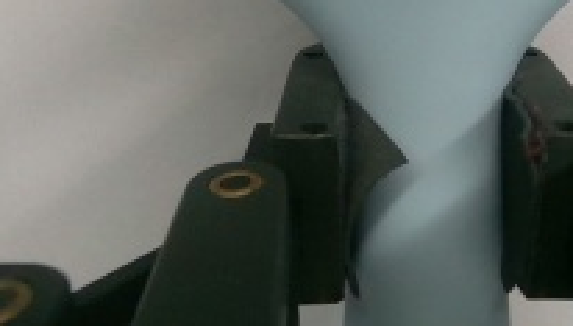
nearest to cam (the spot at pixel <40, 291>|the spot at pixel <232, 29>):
the spot at pixel <40, 291>
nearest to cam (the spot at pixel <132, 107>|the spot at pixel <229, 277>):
the spot at pixel <229, 277>
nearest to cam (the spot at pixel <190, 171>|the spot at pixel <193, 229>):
the spot at pixel <193, 229>
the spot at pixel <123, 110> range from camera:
14.7 cm
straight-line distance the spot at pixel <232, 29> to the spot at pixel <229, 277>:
9.5 cm
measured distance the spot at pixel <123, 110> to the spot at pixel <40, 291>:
8.7 cm
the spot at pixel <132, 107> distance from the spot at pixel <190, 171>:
2.0 cm
